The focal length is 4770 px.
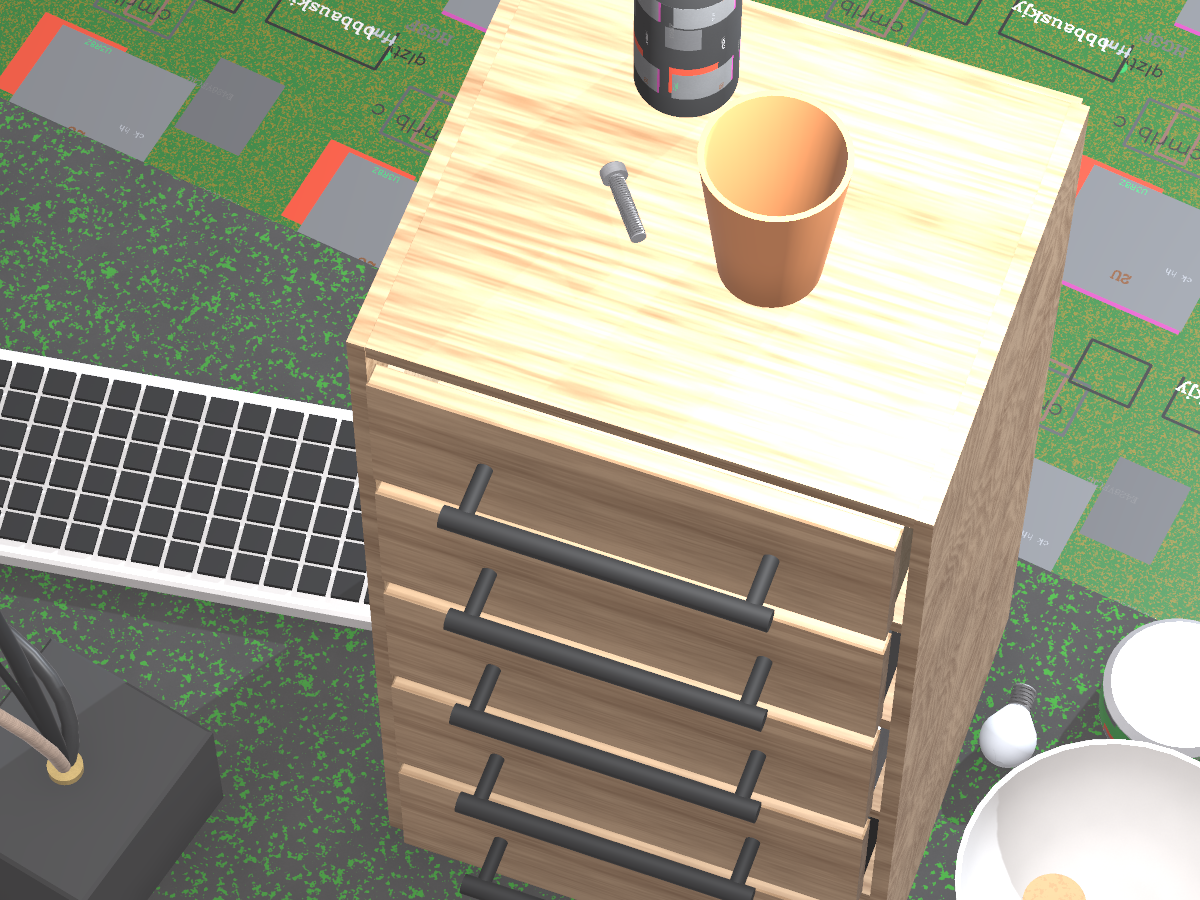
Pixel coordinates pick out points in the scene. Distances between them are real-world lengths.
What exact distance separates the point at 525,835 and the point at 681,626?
0.303 m

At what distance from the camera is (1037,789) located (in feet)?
8.392

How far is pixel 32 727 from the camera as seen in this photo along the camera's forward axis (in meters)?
2.528

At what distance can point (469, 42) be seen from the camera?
3753 mm

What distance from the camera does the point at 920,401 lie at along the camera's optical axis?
2.134 metres

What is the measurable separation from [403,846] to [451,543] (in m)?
0.374

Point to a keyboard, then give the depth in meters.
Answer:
[181, 489], 2.680 meters

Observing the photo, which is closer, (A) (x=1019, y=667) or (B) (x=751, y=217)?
(B) (x=751, y=217)

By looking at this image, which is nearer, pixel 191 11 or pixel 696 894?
pixel 696 894

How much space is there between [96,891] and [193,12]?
1405 mm

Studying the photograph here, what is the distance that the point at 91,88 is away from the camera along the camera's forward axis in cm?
373.2

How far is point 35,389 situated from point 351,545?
0.683 feet

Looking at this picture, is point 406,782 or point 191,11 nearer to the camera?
point 406,782

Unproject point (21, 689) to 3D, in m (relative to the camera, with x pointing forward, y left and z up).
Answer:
(2.467, 0.299, -0.124)

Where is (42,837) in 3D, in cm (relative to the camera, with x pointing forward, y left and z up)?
(249.6, 29.2, -20.3)

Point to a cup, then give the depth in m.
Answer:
(773, 192), 2.162 m

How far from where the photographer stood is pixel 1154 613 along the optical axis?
3502mm

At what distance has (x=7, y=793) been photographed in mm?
2509

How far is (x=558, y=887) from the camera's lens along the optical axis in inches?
100.52
